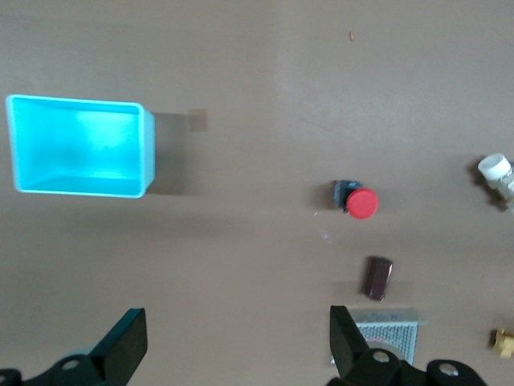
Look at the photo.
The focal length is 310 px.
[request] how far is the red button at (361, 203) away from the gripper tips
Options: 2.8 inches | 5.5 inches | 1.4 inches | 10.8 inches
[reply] 10.8 inches
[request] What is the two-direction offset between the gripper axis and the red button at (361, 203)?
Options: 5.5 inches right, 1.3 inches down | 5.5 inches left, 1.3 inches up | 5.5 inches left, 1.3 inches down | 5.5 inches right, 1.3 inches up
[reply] 5.5 inches right, 1.3 inches up
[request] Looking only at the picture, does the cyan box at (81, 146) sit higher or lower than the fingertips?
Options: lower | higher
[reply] higher
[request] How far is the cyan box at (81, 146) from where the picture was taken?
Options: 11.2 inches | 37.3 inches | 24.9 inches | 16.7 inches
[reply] 16.7 inches
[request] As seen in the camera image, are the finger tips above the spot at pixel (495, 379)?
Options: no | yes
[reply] yes
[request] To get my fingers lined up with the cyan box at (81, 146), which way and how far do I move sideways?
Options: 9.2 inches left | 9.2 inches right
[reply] 9.2 inches left
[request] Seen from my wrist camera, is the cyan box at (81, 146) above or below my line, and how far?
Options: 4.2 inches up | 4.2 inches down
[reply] 4.2 inches up
